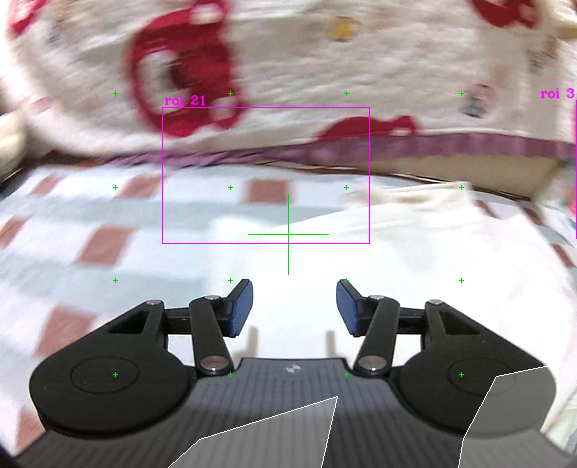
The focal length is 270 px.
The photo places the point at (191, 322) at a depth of 0.082 metres.
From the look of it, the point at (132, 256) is 0.261 metres from the camera.
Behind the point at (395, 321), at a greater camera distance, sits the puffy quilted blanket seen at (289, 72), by 0.280 metres.
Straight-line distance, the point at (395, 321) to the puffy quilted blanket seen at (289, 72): 0.384 metres.
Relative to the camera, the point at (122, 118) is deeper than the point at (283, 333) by 0.194 metres.
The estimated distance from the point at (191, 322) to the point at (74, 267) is 0.272 metres.
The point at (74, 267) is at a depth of 0.239 metres.
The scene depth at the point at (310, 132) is 0.428 metres.
